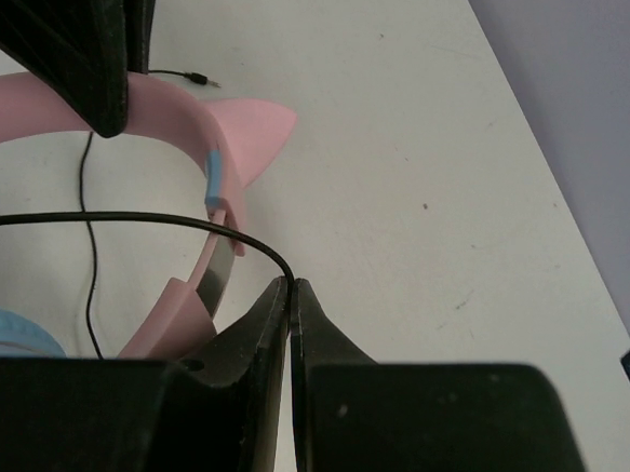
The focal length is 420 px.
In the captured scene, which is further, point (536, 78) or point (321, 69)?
point (536, 78)

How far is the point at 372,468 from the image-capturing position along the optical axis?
3.0cm

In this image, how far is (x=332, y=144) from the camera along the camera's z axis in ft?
1.42

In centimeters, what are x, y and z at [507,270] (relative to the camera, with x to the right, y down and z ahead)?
(22.1, 4.0, 48.6)

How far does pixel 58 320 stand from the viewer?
305 millimetres

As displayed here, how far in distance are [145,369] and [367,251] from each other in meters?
0.39

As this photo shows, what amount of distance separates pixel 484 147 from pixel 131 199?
0.40 meters

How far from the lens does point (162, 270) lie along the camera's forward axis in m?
0.34

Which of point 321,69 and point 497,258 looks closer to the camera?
point 321,69

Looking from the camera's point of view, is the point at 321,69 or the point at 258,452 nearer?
the point at 258,452

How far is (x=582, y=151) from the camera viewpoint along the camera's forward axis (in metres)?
0.52

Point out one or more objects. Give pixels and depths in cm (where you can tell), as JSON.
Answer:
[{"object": "jack plug", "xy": [209, 82], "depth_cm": 39.7}, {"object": "thin black cable", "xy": [125, 216]}]

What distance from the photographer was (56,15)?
147 millimetres

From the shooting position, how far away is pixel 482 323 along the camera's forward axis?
0.46m

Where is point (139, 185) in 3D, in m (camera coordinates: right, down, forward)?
(-0.146, -0.042, 0.351)

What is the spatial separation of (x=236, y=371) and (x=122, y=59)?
0.469ft

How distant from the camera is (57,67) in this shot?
16.4 centimetres

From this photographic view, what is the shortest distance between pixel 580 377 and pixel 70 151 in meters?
0.58
